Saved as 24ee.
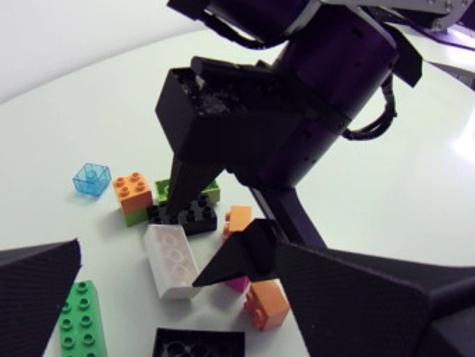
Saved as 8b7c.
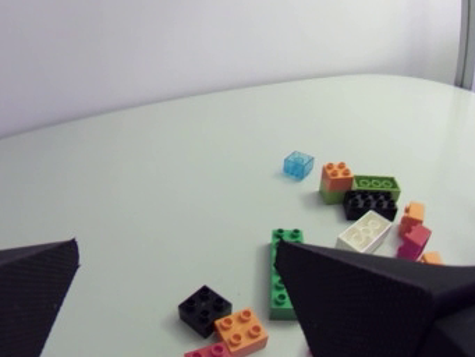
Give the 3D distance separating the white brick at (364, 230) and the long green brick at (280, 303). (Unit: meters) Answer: 0.126 m
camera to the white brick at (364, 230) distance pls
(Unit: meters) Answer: 0.307 m
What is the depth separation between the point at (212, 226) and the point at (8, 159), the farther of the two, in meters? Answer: 0.140 m
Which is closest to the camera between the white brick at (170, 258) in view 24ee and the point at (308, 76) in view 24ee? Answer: the point at (308, 76) in view 24ee
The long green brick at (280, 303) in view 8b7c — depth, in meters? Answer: 0.239 m
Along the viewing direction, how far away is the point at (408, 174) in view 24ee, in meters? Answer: 0.386 m
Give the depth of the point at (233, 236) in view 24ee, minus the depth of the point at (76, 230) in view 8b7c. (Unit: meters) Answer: -0.159 m
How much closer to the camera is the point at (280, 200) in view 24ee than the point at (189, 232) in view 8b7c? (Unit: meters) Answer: 0.166 m
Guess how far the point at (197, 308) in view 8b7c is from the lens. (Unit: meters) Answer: 0.237 m
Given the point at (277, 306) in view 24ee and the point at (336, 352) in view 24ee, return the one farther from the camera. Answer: the point at (277, 306) in view 24ee
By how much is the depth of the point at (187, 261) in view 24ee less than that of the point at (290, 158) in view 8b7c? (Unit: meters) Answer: 0.187 m
